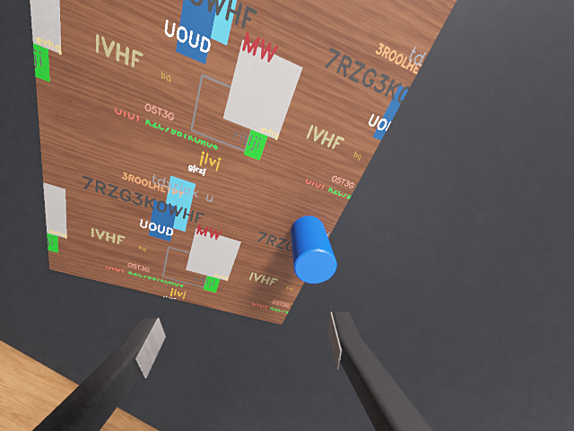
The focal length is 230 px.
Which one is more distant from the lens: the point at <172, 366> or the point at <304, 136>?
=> The point at <172, 366>.
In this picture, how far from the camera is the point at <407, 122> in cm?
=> 19.3 centimeters.
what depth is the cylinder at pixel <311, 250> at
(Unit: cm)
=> 17.4 centimeters.
